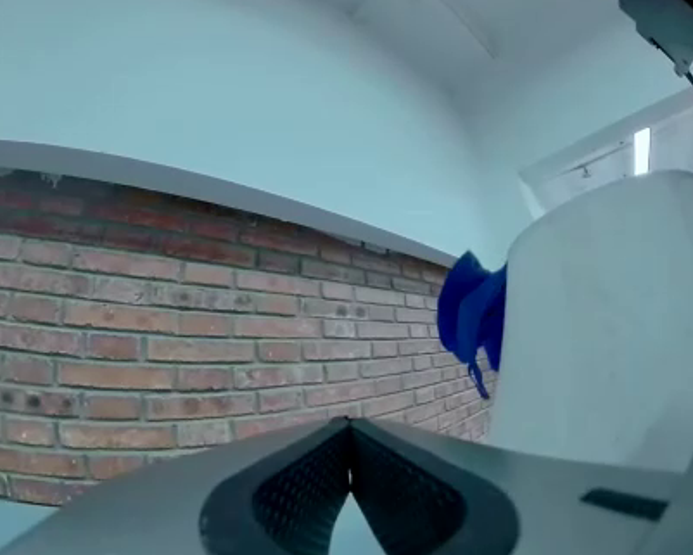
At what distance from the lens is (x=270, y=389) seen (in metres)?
0.58

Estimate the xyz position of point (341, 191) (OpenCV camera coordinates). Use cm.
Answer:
(-1.5, -24.7, 72.5)

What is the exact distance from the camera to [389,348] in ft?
2.76

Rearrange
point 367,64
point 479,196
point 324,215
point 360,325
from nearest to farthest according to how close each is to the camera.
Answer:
point 324,215, point 360,325, point 367,64, point 479,196

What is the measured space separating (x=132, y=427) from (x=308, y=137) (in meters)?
0.84

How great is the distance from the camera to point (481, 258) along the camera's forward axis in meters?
1.20

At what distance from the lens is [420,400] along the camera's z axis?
33.86 inches

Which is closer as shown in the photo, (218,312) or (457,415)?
(218,312)

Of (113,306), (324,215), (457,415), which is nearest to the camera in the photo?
(113,306)

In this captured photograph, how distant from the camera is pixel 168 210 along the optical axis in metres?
0.55

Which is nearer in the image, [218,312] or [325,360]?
[218,312]

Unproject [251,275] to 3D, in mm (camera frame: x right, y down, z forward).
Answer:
(-239, -5, 635)

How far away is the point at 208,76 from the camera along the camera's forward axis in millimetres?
562

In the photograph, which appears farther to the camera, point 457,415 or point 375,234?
point 457,415

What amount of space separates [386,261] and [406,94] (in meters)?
1.08

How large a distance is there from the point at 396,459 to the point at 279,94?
913 millimetres

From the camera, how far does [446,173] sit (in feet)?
4.11

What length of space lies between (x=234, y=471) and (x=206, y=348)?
1.776 feet

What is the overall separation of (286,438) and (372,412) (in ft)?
2.39

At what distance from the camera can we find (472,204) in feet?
4.42

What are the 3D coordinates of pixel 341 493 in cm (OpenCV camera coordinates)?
(-0.2, 9.3, 9.2)

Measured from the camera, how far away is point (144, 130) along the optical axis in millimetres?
430

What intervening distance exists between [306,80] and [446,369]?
123.4cm
